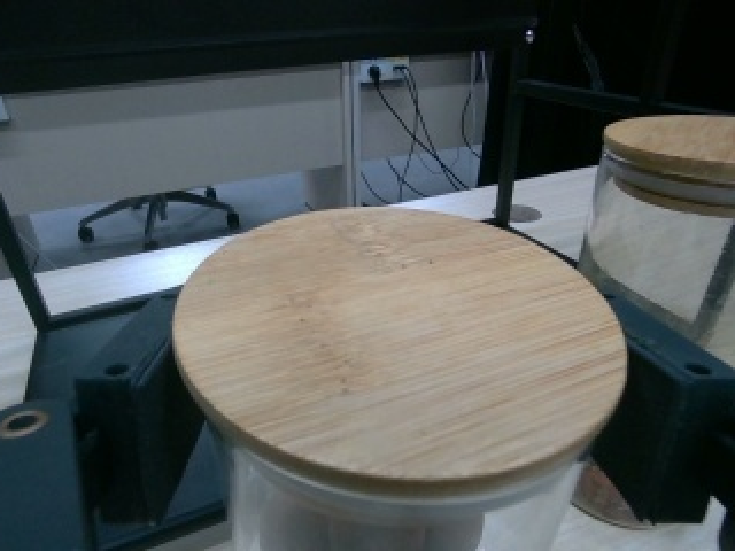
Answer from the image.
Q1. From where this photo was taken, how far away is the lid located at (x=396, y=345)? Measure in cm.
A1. 6.1 centimetres

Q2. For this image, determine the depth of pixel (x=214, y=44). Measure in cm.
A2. 29.8 centimetres

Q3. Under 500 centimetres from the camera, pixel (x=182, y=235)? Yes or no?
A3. yes

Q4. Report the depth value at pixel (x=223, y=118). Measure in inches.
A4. 60.7 inches

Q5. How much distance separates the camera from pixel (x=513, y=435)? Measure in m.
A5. 0.051 metres

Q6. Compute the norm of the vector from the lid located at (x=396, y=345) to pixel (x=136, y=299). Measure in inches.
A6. 13.4 inches

